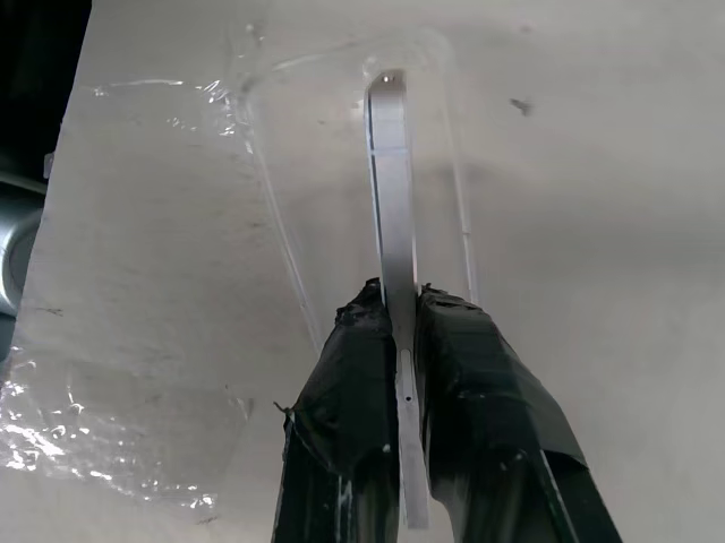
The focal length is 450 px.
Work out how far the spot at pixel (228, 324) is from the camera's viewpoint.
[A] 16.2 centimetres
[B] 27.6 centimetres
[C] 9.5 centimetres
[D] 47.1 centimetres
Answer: [A] 16.2 centimetres
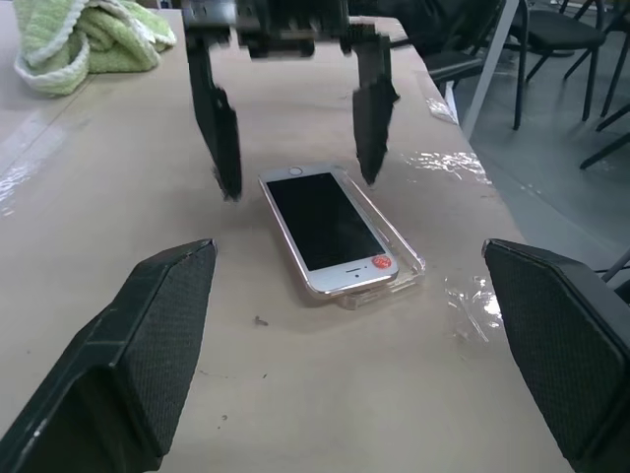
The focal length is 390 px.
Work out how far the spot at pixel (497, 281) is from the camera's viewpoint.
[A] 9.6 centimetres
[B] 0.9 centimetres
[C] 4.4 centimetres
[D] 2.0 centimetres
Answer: [A] 9.6 centimetres
